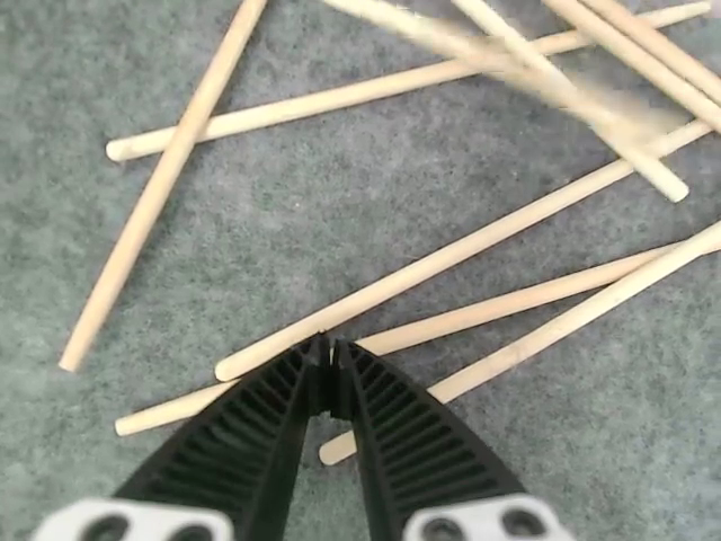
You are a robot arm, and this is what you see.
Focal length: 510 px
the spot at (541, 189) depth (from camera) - 157 mm
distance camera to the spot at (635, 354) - 153 mm
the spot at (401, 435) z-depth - 94 mm
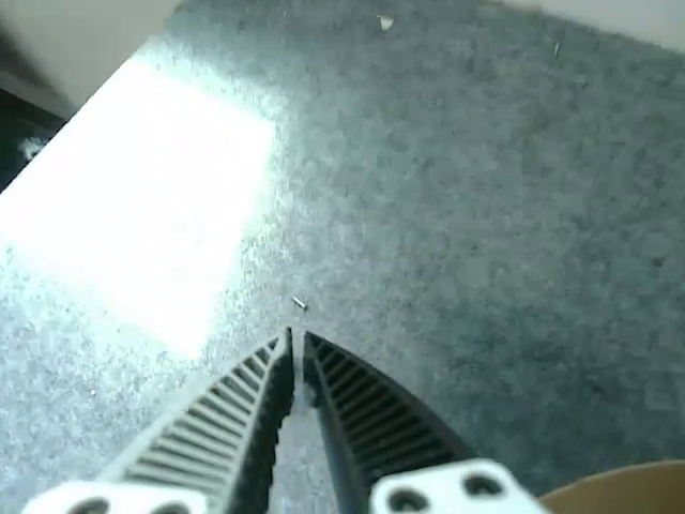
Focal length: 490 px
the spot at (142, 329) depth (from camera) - 193 mm
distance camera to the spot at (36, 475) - 186 mm
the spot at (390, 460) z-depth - 83 mm
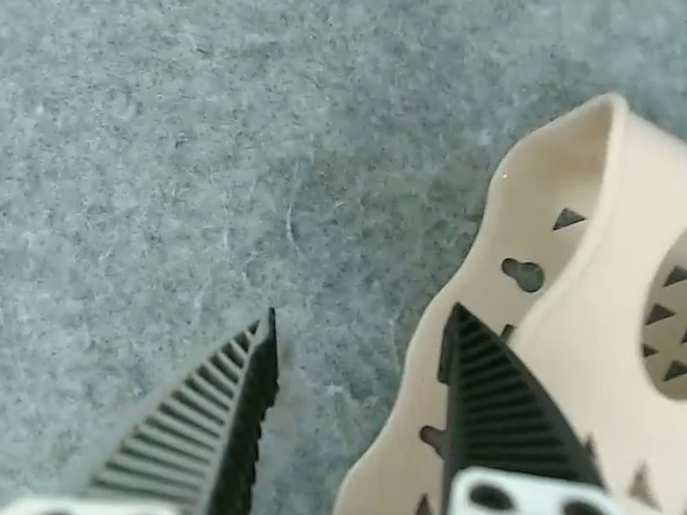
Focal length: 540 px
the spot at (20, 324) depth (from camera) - 179 mm
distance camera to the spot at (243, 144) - 190 mm
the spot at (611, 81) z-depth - 204 mm
